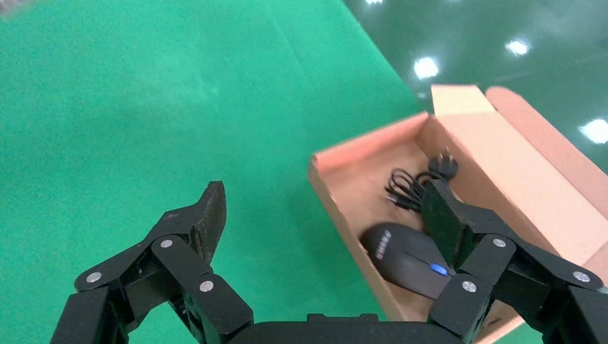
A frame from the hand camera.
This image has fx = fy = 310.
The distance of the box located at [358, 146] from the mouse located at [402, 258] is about 13.1 cm.
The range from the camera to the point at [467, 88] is 46.3 cm.
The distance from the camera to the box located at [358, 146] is 36.1 cm.
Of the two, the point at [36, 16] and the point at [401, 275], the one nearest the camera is the point at [401, 275].
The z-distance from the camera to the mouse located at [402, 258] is 31.4 cm.
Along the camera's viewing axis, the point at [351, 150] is 36.2 cm out.
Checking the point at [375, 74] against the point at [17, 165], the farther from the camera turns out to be the point at [375, 74].
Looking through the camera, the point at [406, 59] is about 51.4 cm away.
